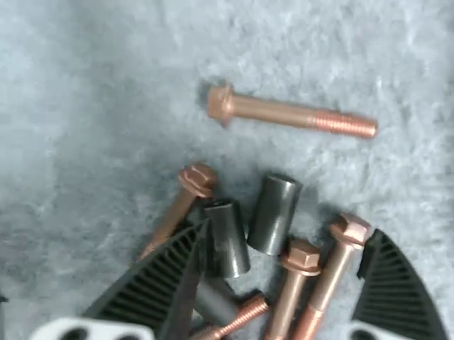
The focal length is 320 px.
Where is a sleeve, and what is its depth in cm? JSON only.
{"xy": [276, 214], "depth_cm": 13.9}
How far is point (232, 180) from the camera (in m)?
0.155
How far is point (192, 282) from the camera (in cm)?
10.4
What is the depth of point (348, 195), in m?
0.145
